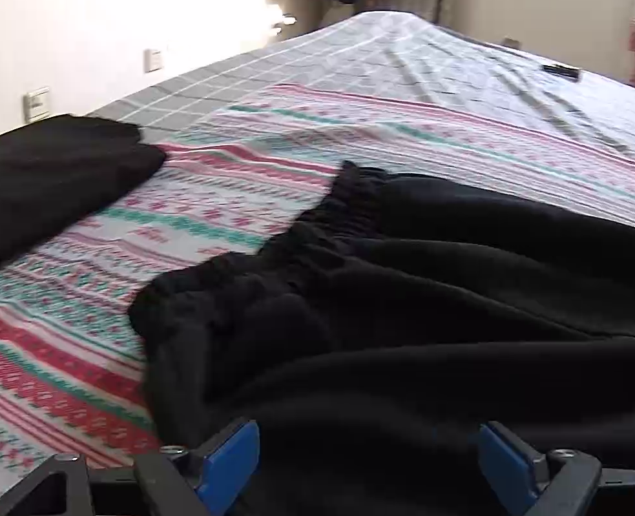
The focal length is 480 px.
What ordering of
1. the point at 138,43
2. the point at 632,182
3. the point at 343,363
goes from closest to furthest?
the point at 343,363 → the point at 632,182 → the point at 138,43

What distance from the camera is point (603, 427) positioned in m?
0.204

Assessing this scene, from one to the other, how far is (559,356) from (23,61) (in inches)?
54.29

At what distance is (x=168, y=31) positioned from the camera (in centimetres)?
154.7

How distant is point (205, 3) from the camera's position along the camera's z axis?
5.499 feet

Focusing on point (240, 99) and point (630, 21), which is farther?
point (630, 21)

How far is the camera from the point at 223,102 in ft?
2.244

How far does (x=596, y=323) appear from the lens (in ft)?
0.896

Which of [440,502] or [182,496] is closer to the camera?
[182,496]

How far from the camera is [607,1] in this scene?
189.2cm

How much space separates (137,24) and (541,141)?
1349mm

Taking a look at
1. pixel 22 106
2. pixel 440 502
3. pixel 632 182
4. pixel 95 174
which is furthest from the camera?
pixel 22 106

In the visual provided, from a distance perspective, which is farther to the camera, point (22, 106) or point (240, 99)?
point (22, 106)

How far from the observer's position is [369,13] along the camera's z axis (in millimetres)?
1414

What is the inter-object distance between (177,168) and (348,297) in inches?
11.36

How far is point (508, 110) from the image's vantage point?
2.475 feet

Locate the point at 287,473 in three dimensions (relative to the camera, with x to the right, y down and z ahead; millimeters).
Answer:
(-15, 96, 202)

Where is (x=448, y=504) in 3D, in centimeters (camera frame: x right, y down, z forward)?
(5.5, 10.5, 18.2)

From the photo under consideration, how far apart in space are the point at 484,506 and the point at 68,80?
57.75 inches

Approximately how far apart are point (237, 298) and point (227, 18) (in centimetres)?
191.0

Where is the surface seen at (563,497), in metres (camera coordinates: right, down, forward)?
(0.044, 0.042, 0.071)

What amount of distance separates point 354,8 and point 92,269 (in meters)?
2.421

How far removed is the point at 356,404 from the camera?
0.714 feet
